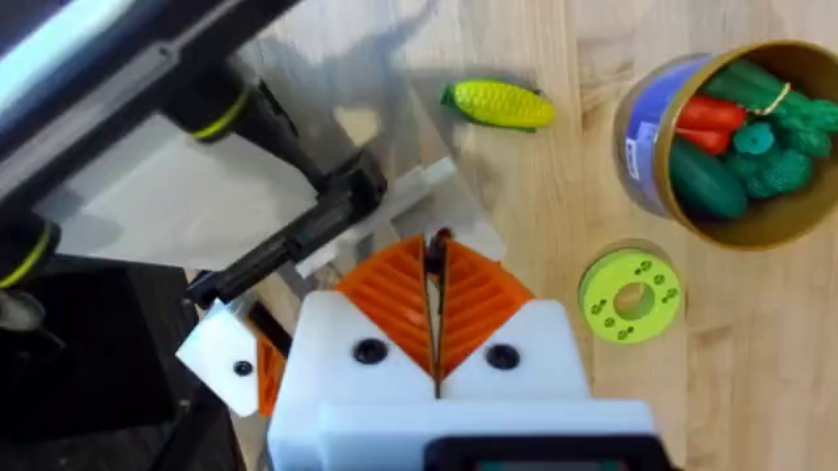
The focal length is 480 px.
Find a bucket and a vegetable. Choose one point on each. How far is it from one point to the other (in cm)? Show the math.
Bucket: pixel (643, 144), depth ≈ 34.2 cm
Vegetable: pixel (498, 106), depth ≈ 36.2 cm
Difference in the image plane ≈ 10.6 cm
Depth difference = 36.2 - 34.2 = 2.0 cm
Straight-line distance = √(difference in the image plane² + depth difference²) = √(10.6² + 2.0²) = 10.8 cm
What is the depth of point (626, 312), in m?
0.442
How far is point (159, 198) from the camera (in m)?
0.142
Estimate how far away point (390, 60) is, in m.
0.380
